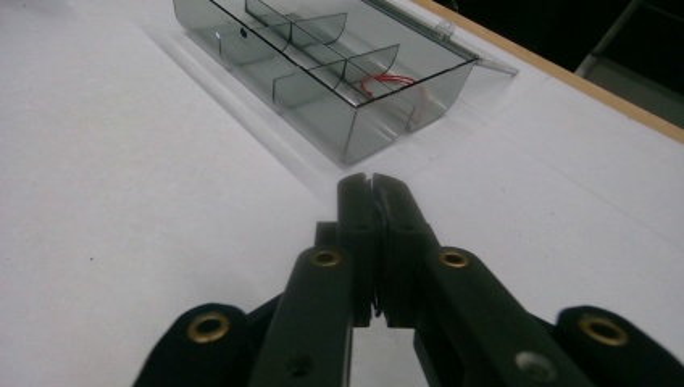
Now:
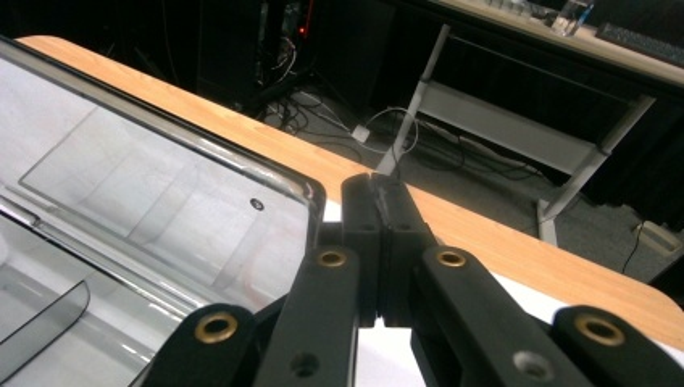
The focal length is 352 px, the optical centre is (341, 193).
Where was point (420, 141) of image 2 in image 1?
hidden
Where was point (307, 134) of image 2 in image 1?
hidden
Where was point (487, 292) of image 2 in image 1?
on the gripper
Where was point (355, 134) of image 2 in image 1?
hidden
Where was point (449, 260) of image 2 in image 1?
on the gripper
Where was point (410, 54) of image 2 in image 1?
[585, 23]
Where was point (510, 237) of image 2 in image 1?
[663, 125]
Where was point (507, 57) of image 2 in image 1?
out of view
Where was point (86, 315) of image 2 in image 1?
[337, 42]
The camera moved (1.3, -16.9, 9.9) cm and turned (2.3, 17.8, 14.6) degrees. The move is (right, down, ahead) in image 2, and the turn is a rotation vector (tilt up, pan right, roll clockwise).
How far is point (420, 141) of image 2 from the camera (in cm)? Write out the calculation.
Same point in image 1: hidden, so can't triangulate
Estimated depth ≈ 185.7 cm
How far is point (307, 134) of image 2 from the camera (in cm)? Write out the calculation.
Same point in image 1: hidden, so can't triangulate
Estimated depth ≈ 165.5 cm
